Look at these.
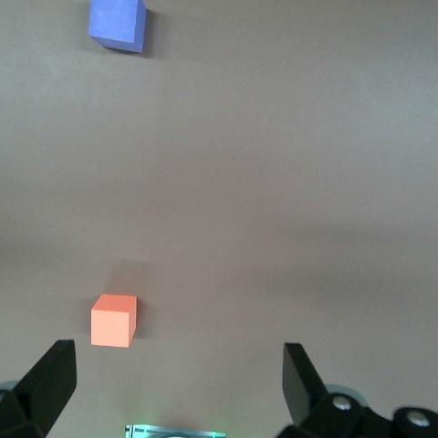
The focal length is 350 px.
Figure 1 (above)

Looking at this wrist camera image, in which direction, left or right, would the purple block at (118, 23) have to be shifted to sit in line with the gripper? Right
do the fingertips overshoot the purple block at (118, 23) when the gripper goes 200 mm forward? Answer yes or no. No
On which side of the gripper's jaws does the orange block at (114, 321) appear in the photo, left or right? Left
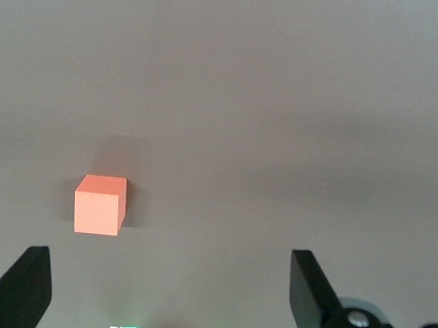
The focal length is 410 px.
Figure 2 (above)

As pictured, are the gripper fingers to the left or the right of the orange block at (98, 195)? Right
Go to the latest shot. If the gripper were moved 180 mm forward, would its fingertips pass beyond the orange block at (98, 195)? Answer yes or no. No
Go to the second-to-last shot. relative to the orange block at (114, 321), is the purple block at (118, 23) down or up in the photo Up
